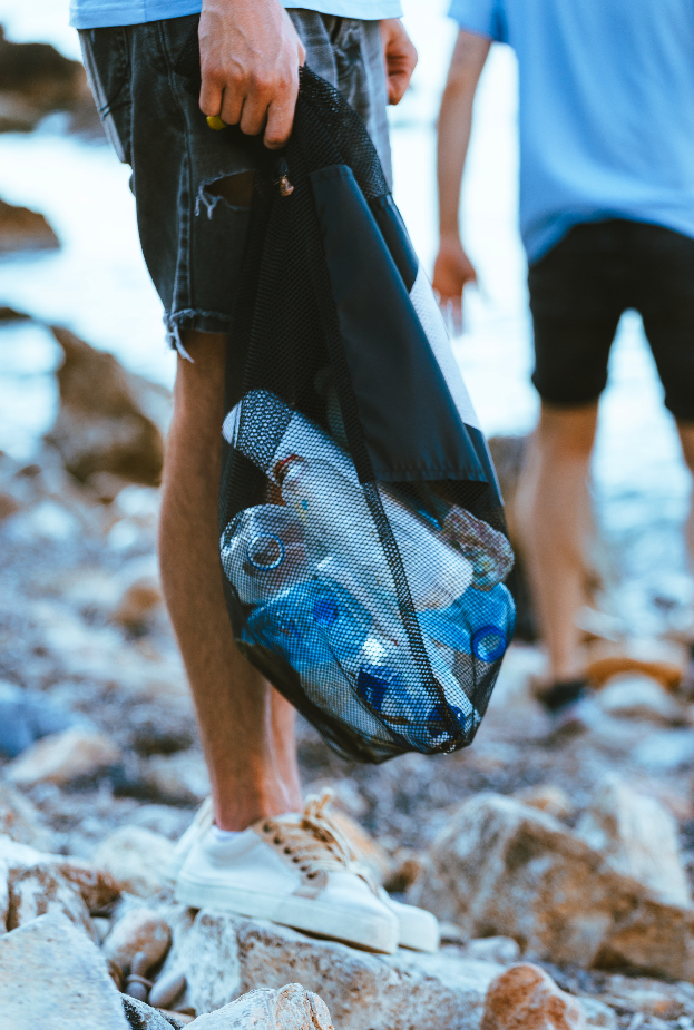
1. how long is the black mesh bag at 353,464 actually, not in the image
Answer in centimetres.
My estimate is 56.5 centimetres.
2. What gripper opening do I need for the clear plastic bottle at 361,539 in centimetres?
roughly 6.4 centimetres
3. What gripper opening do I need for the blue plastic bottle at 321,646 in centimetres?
Probably around 7.7 centimetres.
